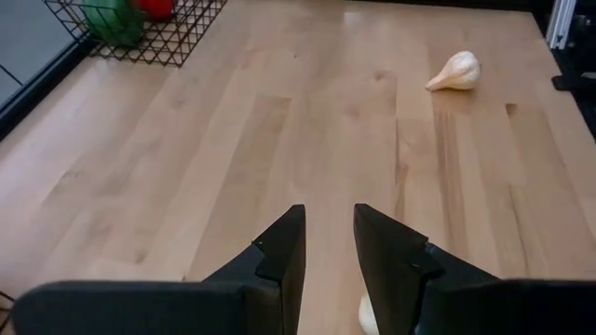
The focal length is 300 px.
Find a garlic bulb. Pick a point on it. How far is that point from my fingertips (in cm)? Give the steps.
Where the fingertips would meet: at (328, 223), depth ≈ 11.0 cm
Garlic bulb: at (458, 77), depth ≈ 39.0 cm
Forward = object depth - fingertip depth = 39.0 - 11.0 = 28.0 cm
Right of the fingertips ≈ 19.6 cm
Down from the fingertips ≈ -14.0 cm
Straight-line distance = √(forward² + right² + down²) = √(28.0² + 19.6² + (-14.0)²) = 36.9 cm
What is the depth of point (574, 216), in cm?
30.0
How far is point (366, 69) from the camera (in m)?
0.445
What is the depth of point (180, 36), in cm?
50.2
